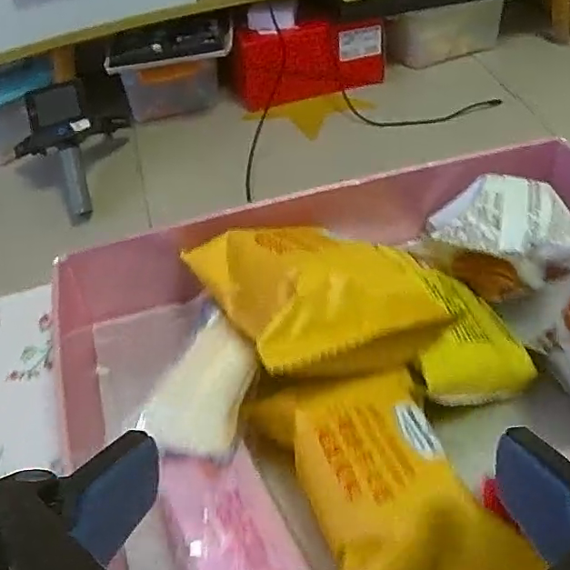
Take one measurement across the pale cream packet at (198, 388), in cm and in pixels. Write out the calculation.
Actual size ~ 3.0 cm
Opposite edges: (170, 366), (237, 418)
Size in the image = sqrt((237 - 170)**2 + (418 - 366)**2) = 85 px
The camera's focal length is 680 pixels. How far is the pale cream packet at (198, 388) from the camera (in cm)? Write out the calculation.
Depth = focal length * actual size / size in the image = 680 * 3.0 / 85 = 24.0 cm
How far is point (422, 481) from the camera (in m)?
0.19
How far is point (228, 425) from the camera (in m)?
0.23
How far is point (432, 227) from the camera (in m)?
0.28
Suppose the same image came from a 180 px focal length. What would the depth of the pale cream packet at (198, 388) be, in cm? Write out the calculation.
Depth = focal length * actual size / size in the image = 180 * 3.0 / 85 = 6.4 cm
